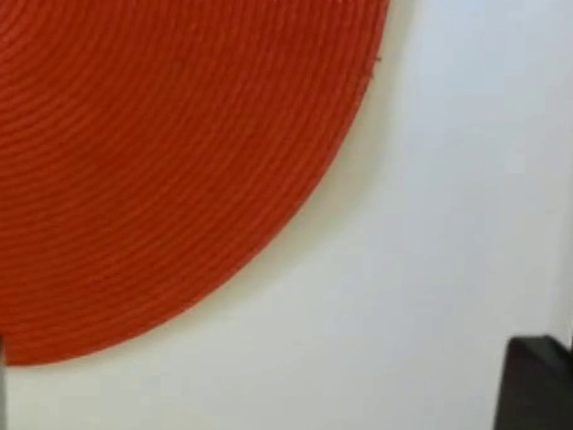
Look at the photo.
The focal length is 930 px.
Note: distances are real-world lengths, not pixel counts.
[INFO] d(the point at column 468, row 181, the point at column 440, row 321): 71 mm
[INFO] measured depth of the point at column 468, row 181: 462 mm
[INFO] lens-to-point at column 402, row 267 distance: 467 mm
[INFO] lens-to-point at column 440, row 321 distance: 480 mm
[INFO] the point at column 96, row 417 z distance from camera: 450 mm
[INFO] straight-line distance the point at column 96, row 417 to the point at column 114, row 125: 148 mm
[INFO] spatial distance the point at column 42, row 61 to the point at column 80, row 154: 45 mm
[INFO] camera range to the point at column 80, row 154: 410 mm
